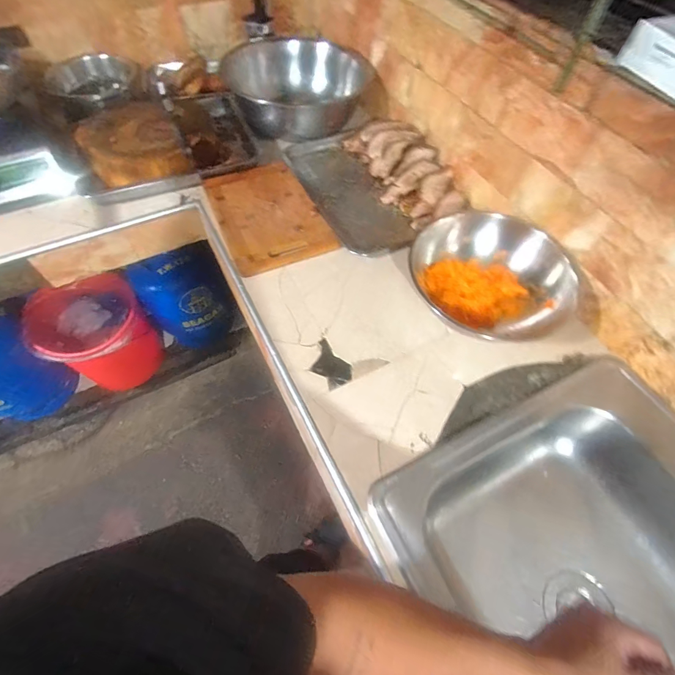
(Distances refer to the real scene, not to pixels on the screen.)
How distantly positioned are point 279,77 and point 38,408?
139.4 cm

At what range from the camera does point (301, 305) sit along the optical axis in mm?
730

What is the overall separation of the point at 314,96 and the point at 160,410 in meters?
1.261

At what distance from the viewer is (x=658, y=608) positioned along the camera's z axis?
0.575m

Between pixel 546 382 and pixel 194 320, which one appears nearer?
pixel 546 382

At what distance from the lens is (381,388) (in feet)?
2.095

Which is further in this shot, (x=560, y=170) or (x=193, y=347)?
(x=193, y=347)

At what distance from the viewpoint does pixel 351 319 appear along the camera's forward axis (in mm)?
712

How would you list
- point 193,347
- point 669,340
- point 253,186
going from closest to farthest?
point 669,340, point 253,186, point 193,347

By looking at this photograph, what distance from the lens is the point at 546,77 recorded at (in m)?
0.600

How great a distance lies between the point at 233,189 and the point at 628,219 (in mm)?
796

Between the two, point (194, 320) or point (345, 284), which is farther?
point (194, 320)

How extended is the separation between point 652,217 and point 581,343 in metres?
0.234

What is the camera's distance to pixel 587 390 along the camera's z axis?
690 mm

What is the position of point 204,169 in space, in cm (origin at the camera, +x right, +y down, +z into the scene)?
(-32.3, -40.8, 87.2)

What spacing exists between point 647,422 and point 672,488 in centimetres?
11.0

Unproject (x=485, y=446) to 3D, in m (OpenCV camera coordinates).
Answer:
(0.245, 0.179, 0.592)

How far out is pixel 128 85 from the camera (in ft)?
3.285

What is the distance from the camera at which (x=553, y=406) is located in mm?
607

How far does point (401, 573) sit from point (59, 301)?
49.78 inches

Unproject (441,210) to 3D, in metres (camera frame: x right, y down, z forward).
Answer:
(0.237, -0.289, 0.814)

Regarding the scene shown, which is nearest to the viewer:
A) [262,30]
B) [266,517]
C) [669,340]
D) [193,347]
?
[669,340]

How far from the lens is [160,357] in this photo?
146.4 centimetres
